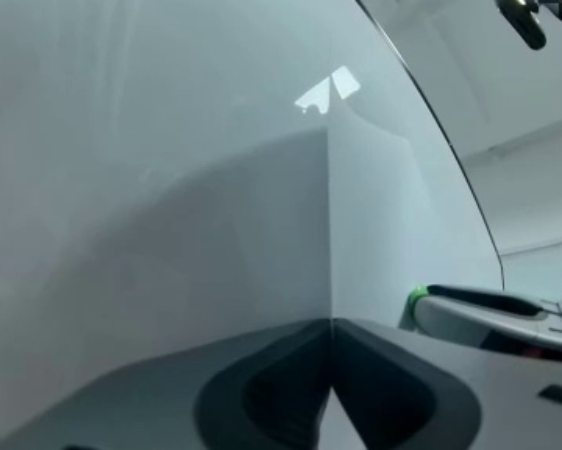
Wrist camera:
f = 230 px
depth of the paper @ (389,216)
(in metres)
Around 0.174 metres.

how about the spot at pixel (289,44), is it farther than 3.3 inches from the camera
Yep.

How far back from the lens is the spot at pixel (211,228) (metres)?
Around 0.111 metres.

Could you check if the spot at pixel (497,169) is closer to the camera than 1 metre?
Nope.

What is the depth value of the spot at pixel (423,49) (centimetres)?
Around 137.7 centimetres.

